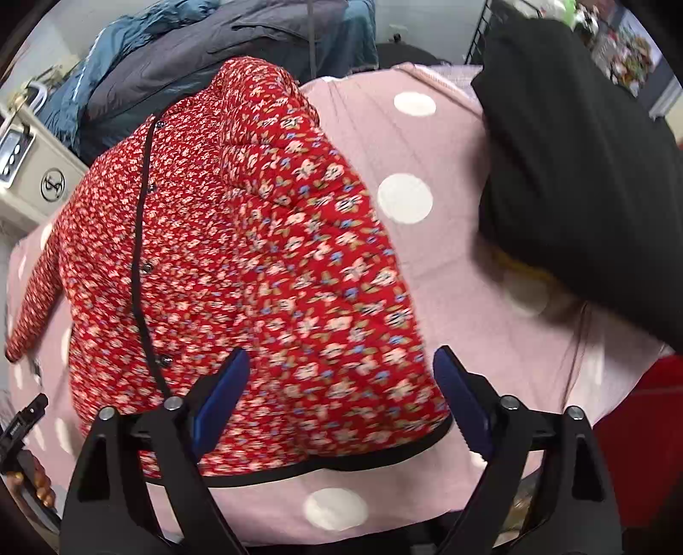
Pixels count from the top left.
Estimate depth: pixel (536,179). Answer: About 6.6 inches
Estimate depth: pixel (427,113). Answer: About 13.1 inches
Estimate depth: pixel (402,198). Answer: About 11.8 inches
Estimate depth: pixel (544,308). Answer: About 9.7 inches
